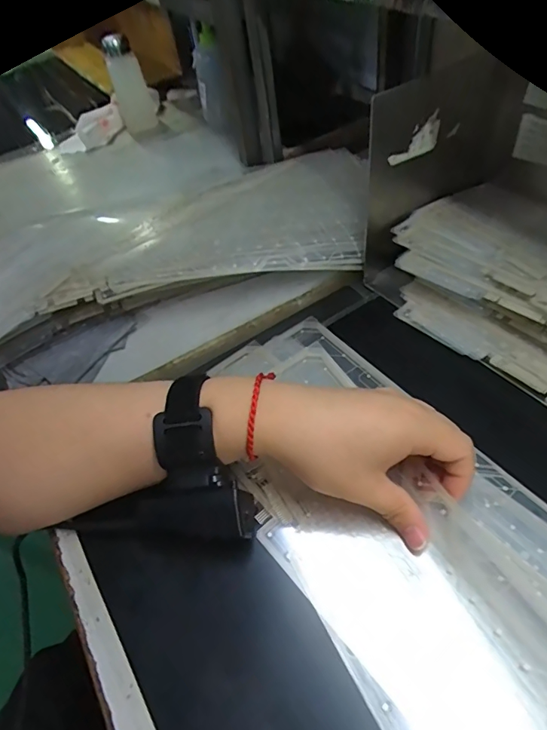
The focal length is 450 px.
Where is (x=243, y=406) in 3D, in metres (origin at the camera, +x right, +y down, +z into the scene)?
(-0.018, 0.025, 0.270)

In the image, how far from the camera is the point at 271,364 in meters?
0.398

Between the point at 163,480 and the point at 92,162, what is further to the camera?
the point at 92,162

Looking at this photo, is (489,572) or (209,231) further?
(209,231)

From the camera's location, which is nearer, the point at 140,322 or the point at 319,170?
the point at 140,322

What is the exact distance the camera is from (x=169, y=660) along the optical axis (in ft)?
0.843

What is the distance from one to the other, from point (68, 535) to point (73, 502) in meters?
0.030

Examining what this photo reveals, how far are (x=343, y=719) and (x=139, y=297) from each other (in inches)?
13.62

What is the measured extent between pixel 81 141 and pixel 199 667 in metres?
0.804

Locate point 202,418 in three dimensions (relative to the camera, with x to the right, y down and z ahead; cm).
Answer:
(-4.3, 3.2, 27.2)

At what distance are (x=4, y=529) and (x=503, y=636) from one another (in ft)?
1.033

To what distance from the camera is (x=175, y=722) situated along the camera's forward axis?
239 millimetres

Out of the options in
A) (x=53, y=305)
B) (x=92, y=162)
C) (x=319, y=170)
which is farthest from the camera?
(x=92, y=162)

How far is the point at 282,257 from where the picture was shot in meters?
0.434

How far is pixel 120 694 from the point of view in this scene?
25.2 cm

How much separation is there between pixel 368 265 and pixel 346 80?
53.9cm

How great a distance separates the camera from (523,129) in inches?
17.05

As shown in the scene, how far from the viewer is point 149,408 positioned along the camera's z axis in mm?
281

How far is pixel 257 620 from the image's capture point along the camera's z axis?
0.878 feet

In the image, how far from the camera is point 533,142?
0.429 m

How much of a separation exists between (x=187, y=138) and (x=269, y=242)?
1.518 feet

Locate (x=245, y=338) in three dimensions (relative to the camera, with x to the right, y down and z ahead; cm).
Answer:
(-2.7, -2.6, 43.4)

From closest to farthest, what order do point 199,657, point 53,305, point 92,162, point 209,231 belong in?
point 199,657
point 53,305
point 209,231
point 92,162
